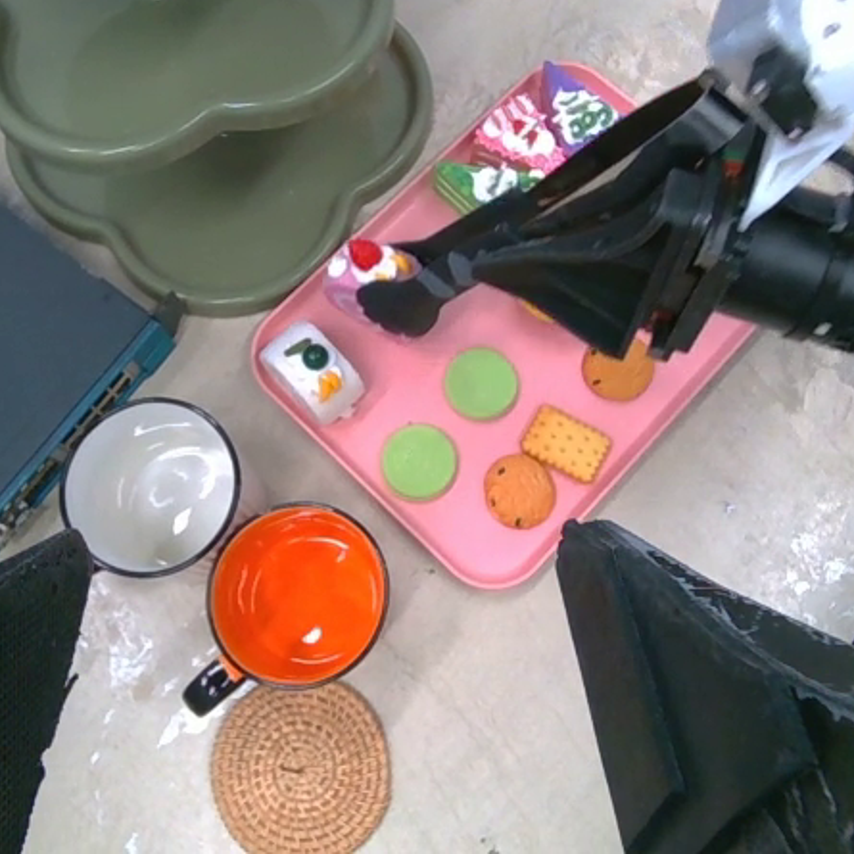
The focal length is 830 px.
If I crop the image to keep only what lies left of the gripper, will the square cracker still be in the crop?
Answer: no
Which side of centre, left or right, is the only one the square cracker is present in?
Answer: right
